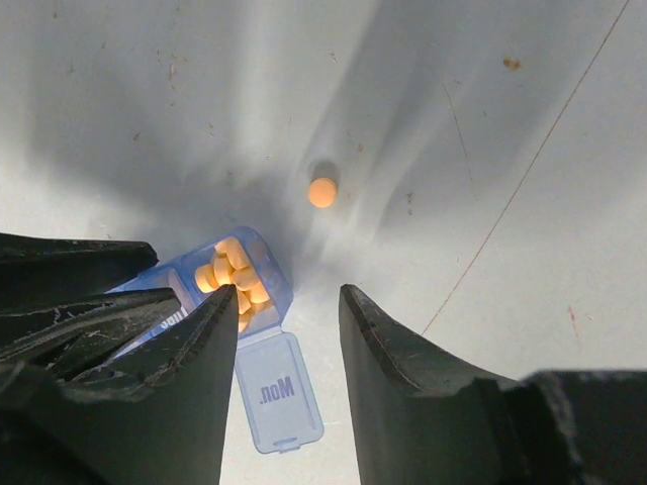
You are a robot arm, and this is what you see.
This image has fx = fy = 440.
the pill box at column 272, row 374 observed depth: 16.2 cm.
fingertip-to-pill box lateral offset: Left by 0.6 cm.
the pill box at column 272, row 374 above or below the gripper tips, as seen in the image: Below.
